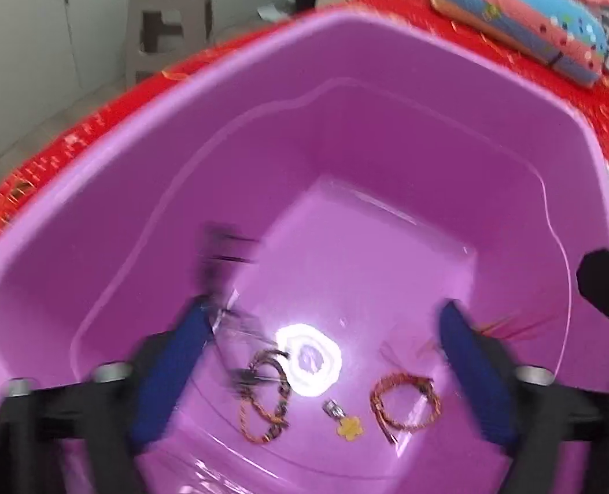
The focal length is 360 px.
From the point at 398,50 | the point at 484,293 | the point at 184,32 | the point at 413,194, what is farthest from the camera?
the point at 184,32

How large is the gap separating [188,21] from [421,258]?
3.829ft

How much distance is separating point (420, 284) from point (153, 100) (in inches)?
16.63

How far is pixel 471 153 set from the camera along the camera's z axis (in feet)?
0.967

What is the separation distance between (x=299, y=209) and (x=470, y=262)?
7.47 inches

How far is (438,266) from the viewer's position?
346 millimetres

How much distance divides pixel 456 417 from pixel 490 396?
17.4 centimetres

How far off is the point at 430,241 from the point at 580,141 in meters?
0.190

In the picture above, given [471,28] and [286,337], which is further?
[471,28]

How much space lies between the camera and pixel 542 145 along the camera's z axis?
0.248 metres

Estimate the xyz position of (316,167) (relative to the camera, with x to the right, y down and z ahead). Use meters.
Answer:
(0.012, -0.084, 0.368)

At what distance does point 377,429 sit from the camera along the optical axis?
25.2 cm

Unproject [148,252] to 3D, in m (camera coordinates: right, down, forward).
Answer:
(-0.087, 0.004, 0.184)

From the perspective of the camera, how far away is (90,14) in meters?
0.979

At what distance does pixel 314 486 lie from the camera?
223 millimetres

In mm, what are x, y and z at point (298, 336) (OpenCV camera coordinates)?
(-6, 75, 290)

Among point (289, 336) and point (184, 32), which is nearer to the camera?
point (289, 336)

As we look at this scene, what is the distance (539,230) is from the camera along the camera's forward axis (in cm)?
23.7

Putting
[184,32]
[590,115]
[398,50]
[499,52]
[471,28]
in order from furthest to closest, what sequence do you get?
1. [184,32]
2. [471,28]
3. [499,52]
4. [590,115]
5. [398,50]

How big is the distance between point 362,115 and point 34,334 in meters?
0.316

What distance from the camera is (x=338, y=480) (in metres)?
0.227

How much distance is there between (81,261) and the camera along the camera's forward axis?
0.137 m
